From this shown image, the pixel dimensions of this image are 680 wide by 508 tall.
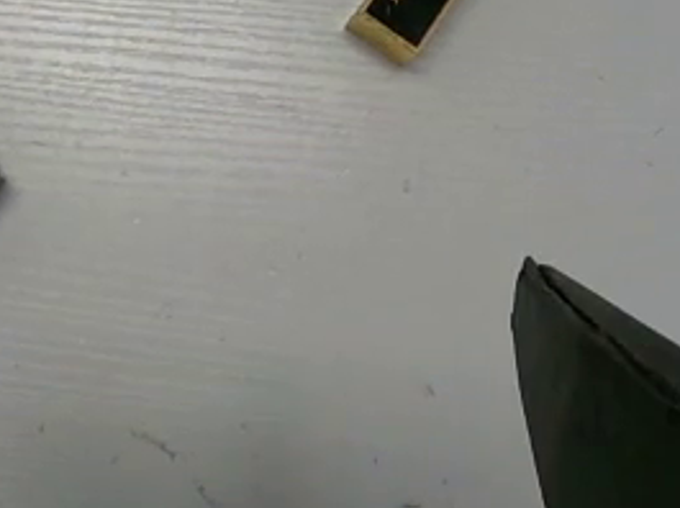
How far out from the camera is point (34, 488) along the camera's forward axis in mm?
312

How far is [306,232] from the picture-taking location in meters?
0.324

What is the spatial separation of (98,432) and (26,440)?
2.2cm

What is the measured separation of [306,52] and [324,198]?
0.157ft

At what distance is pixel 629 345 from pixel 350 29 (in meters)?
0.230

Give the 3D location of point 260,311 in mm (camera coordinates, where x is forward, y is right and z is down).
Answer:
(322, -26, 18)

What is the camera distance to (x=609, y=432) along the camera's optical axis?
11.1 cm

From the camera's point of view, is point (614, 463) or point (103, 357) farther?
point (103, 357)

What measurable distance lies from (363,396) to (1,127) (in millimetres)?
143

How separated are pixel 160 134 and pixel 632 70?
0.160m

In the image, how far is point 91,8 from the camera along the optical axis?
1.018 ft

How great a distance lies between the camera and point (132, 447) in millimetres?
317

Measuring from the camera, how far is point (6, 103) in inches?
12.08

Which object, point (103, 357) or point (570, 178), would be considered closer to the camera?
point (103, 357)

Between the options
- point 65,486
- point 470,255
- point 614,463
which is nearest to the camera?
point 614,463

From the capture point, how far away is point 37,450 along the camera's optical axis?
0.312 meters

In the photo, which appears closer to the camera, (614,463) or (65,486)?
(614,463)

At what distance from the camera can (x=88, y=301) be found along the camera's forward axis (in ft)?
1.027

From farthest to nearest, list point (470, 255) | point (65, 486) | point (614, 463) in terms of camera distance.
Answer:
1. point (470, 255)
2. point (65, 486)
3. point (614, 463)

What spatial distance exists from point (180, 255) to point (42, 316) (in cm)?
4.7

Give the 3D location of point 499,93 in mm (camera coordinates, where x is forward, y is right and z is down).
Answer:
(334, 53, -53)

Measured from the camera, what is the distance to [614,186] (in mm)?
341

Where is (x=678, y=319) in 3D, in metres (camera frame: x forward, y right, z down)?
(0.346, 0.113, 0.021)
